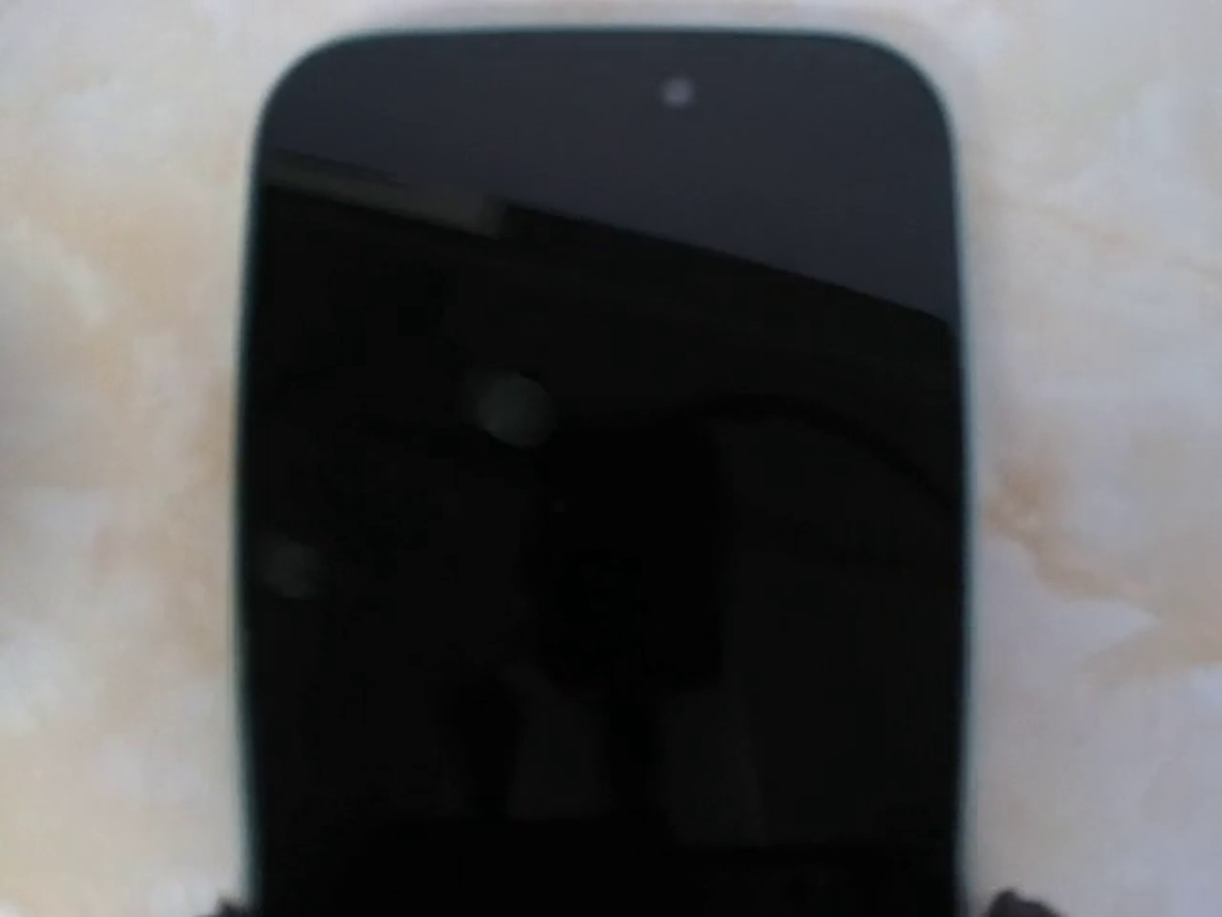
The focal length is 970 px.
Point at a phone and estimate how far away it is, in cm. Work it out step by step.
Pixel: (600, 501)
Endpoints: (241, 472), (963, 472)
Size in pixels = 963 − 241 = 722 px
Actual size ≈ 7.3 cm
Depth = focal length × actual size ÷ size in pixels = 970 × 7.3 ÷ 722 = 9.8 cm
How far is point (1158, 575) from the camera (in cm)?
9.7
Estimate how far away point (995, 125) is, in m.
0.102
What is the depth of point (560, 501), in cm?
9.4
